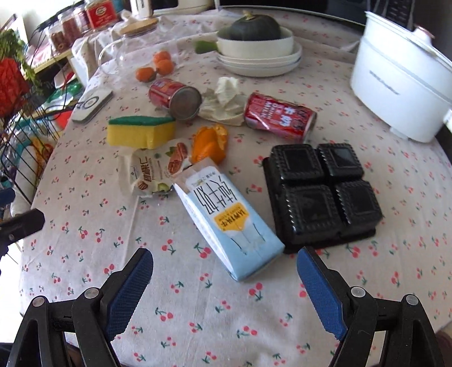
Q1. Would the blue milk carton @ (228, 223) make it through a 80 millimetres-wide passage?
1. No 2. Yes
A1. 2

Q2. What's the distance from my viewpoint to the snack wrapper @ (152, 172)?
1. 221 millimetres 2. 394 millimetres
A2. 1

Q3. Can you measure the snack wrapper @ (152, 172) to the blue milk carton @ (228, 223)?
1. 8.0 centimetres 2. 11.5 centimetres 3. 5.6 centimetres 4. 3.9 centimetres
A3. 2

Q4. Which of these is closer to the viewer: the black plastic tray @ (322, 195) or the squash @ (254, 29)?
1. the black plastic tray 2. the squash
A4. 1

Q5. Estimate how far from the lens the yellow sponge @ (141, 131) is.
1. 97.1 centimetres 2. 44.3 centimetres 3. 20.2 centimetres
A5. 3

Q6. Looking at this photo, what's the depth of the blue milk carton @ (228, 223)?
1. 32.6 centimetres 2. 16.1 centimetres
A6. 2

